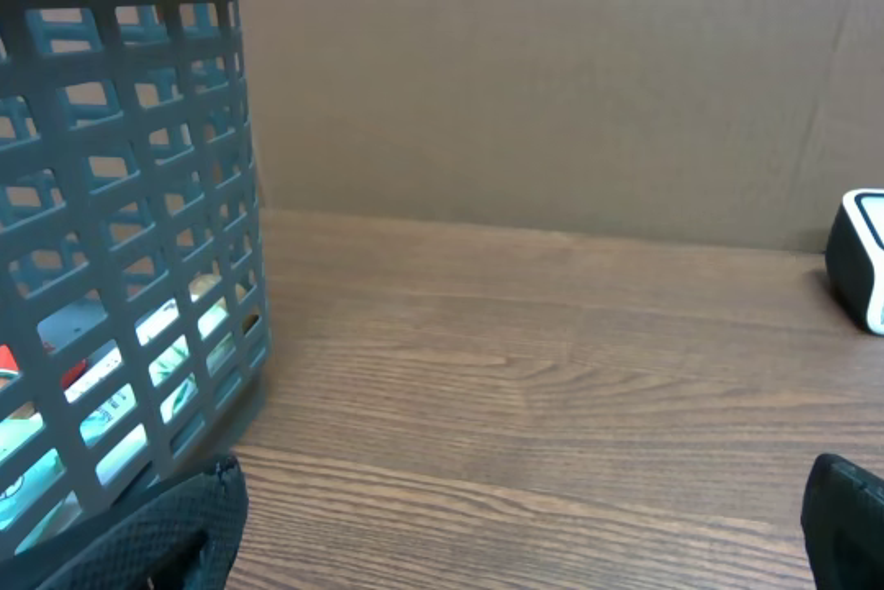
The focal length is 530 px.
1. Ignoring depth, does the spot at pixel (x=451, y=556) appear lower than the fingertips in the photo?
yes
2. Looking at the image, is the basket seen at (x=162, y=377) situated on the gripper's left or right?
left
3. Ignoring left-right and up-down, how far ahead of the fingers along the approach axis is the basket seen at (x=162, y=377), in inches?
5.1
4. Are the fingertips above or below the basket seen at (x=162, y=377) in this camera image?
below
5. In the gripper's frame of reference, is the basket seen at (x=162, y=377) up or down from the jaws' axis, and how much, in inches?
down 2.7
